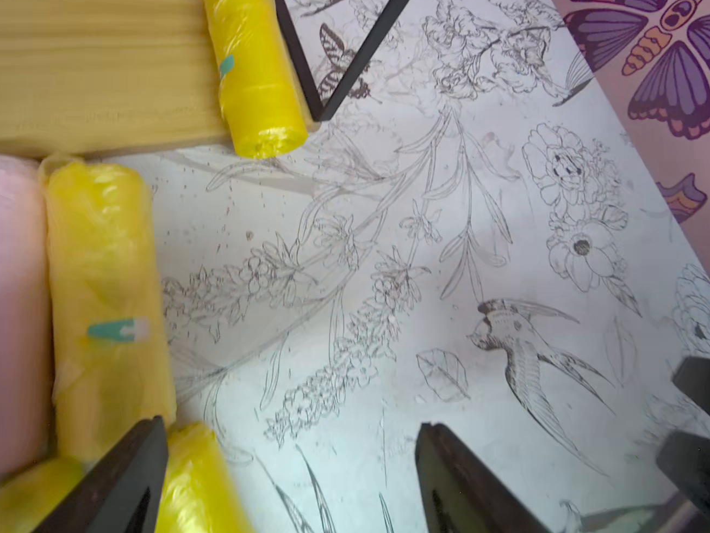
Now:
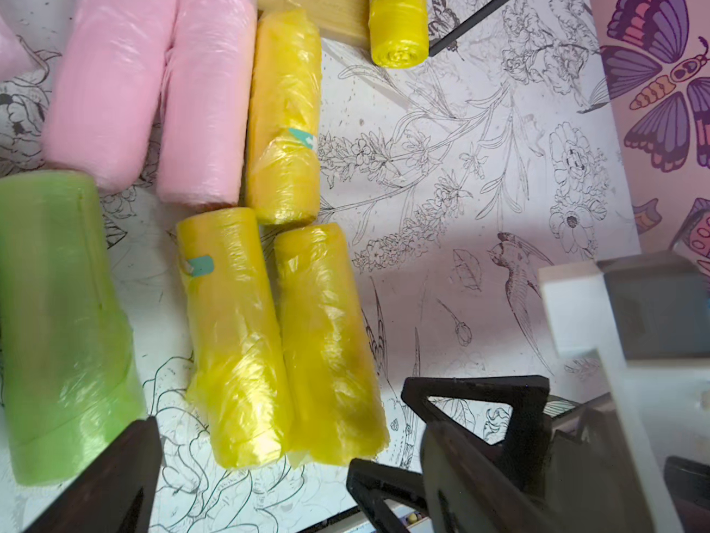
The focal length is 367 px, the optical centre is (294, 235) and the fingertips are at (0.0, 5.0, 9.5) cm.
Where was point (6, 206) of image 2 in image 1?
out of view
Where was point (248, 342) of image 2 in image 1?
out of view
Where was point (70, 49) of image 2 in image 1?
out of view
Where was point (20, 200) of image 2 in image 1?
out of view
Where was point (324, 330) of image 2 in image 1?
out of view
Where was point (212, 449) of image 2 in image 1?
out of view
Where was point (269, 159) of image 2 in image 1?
[65, 380]
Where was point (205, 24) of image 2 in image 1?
out of view
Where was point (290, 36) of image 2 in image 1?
[75, 198]
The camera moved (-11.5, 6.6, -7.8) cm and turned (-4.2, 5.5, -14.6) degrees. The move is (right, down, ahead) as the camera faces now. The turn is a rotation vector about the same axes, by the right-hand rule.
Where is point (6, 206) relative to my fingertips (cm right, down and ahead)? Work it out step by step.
Same point in image 1: out of view, so can't triangulate
Depth: about 16.9 cm
Right of the camera = (x - centre x) * depth / focal length = (6 - 294) * 16.9 / 367 = -13.3 cm
Down from the camera = (y - centre y) * depth / focal length = (206 - 235) * 16.9 / 367 = -1.3 cm
From the fingertips = (right, down, depth) - fingertips = (-13.3, -1.3, 16.9) - (0.0, 5.0, 9.5) = (-13.3, -6.3, 7.4) cm
Between the fingers? no
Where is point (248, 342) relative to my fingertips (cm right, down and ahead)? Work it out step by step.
Same point in image 1: out of view, so can't triangulate
Depth: about 20.9 cm
Right of the camera: about -2.6 cm
Down from the camera: about 5.7 cm
From the fingertips = (right, down, depth) - fingertips = (-2.6, 5.7, 20.9) - (0.0, 5.0, 9.5) = (-2.6, 0.7, 11.4) cm
Between the fingers? no
